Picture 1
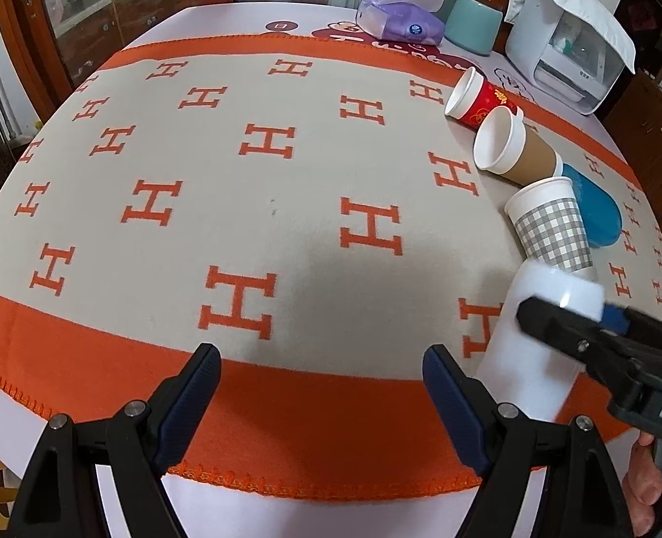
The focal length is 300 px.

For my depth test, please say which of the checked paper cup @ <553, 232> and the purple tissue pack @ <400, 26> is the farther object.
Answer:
purple tissue pack
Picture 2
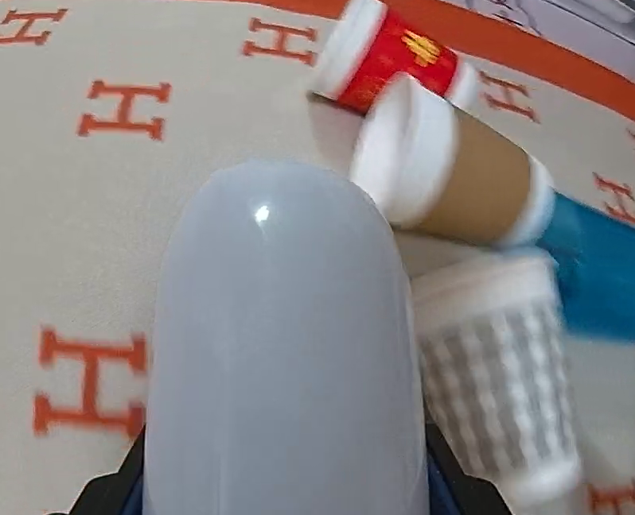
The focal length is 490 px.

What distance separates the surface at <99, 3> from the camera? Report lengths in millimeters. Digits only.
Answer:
281
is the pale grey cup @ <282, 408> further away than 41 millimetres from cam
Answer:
yes
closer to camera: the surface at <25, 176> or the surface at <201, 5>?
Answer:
surface at <25, 176>
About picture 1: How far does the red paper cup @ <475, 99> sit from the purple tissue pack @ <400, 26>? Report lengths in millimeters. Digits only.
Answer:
253
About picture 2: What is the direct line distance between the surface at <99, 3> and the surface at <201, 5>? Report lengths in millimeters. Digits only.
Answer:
71
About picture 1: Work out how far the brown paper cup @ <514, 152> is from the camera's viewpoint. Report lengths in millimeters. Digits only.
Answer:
216
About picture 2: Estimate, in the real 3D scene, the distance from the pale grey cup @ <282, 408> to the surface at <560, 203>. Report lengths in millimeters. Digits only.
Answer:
187
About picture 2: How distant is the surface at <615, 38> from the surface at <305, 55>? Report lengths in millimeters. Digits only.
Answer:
481
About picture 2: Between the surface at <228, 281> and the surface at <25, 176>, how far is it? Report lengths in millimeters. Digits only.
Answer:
178
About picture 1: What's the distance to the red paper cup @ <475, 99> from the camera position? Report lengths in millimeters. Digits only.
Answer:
249
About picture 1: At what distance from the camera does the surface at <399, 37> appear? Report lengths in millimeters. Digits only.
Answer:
379
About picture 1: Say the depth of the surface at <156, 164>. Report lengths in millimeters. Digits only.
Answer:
216
